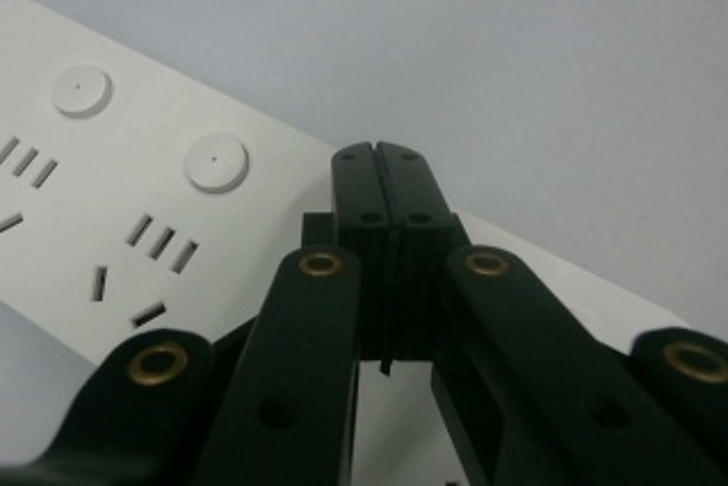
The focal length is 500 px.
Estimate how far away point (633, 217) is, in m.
0.138
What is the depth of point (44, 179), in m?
0.119
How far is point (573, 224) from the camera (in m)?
0.138
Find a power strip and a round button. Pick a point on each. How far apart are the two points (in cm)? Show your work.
Power strip: at (110, 192), depth ~ 11.7 cm
Round button: at (217, 160), depth ~ 11.6 cm
Gap across the image ~ 2.7 cm
Depth gap = 11.7 - 11.6 = 0.1 cm
Straight-line distance = sqrt(gap across the image**2 + depth gap**2) = sqrt(2.7**2 + 0.1**2) = 2.7 cm
